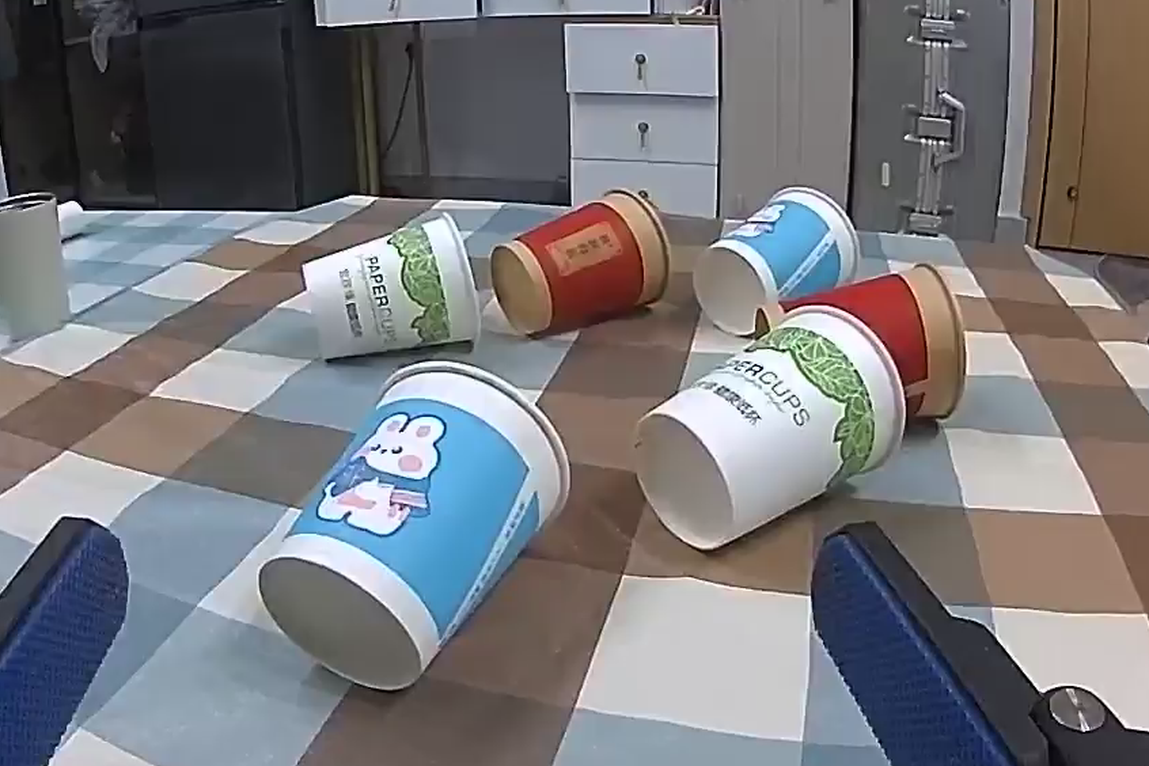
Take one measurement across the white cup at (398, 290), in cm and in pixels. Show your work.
Physical size: about 8.5 cm
Opposite edges: (312, 310), (471, 274)
Size in pixels = sqrt((471 - 312)^2 + (310 - 274)^2) = 163 px
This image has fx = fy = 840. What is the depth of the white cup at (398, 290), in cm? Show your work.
Distance from the camera = focal length * physical size / size in pixels = 840 * 8.5 / 163 = 43.8 cm
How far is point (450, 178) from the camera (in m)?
2.482
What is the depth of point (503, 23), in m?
2.256
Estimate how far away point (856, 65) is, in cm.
161.2
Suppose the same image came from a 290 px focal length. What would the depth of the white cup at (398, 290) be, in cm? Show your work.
Distance from the camera = focal length * physical size / size in pixels = 290 * 8.5 / 163 = 15.1 cm
